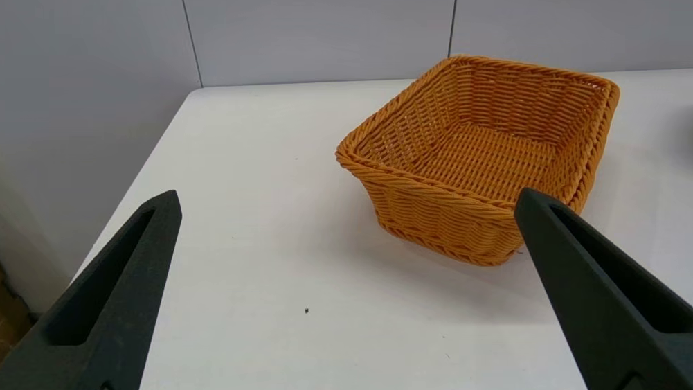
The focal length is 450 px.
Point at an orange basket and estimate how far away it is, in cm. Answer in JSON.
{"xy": [495, 127], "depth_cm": 55.9}
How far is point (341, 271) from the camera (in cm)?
39.8
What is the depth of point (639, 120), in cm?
58.0
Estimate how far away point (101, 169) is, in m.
0.837
